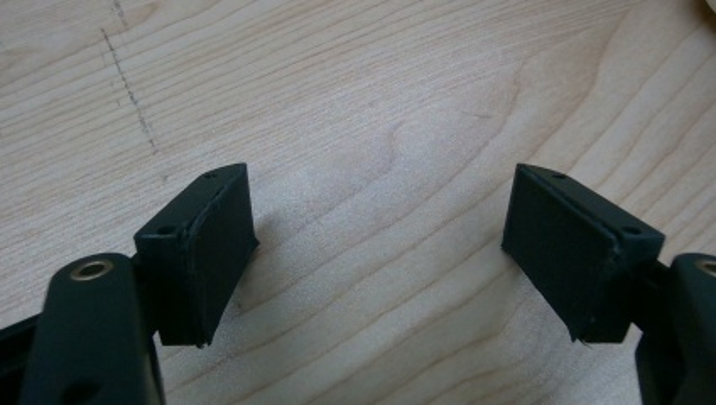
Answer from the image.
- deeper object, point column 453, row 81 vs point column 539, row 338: Point column 453, row 81.
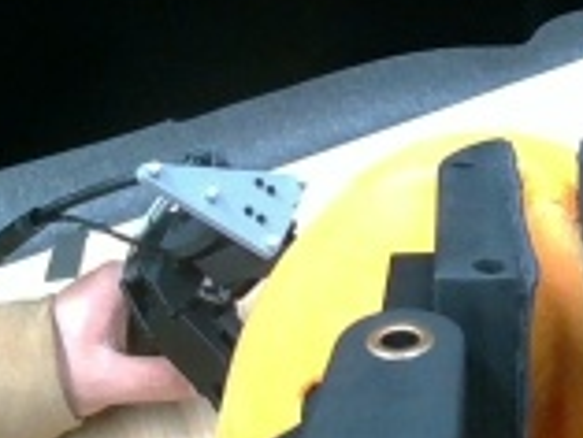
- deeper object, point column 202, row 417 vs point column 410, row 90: Point column 410, row 90.
